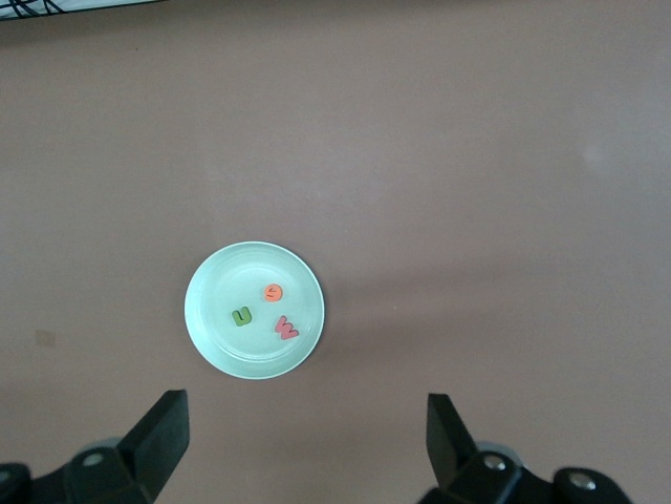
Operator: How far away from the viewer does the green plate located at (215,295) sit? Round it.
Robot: That's 59 centimetres.
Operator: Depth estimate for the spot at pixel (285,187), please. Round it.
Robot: Estimated at 59 centimetres.
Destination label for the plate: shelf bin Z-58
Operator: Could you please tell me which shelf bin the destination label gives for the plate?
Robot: The label gives shelf bin Z-58 for the plate.
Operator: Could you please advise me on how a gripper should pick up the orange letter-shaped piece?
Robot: Pinch it gently by its outer edges and lift straight up so the other pieces aren't disturbed.
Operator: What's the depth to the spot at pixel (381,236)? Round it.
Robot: About 59 centimetres from the camera.
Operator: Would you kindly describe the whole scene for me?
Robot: A round, pale mint-green plate rests on a plain brownish-beige surface, with three small colorful letter-shaped pieces on it. Two dark gripper fingers reach in from the bottom corners, and a bit of something pale with dark lines shows at the top left.
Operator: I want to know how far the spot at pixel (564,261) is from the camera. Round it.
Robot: The depth is 59 centimetres.
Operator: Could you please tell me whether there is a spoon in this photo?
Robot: No, there isn't.
